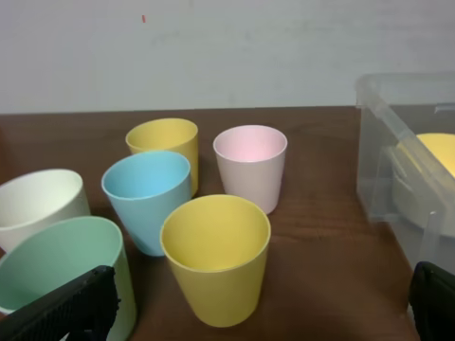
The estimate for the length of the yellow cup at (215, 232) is 3.9 inches.
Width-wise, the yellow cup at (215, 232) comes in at 2.6 inches.
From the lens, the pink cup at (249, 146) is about 13.9 inches away.
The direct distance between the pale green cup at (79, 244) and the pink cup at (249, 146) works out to 7.6 inches.
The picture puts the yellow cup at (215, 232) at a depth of 10.0 inches.
